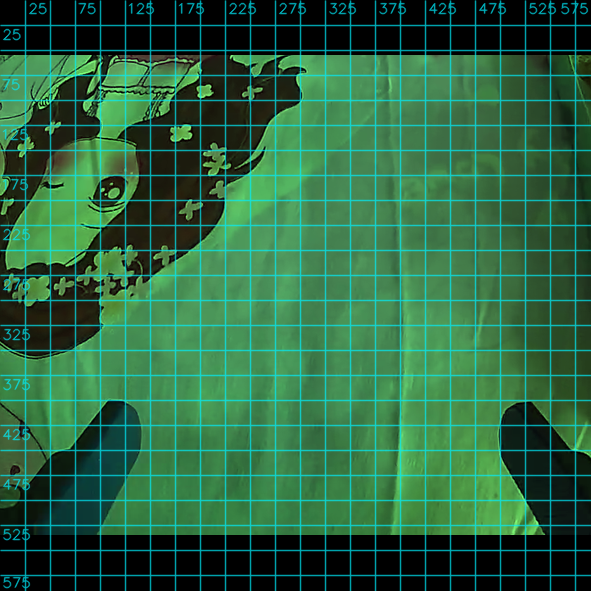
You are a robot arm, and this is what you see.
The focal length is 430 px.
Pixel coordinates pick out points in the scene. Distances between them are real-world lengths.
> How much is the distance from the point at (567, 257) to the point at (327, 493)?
14.3 cm
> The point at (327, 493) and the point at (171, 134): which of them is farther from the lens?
the point at (171, 134)
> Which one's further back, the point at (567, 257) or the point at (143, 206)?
the point at (143, 206)
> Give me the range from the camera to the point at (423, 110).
19.6 cm
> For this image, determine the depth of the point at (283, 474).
14.9 cm
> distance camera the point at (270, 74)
21.2 cm
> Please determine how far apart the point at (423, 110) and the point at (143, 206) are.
14.5 cm
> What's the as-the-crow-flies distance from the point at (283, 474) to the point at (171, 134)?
16.9 cm
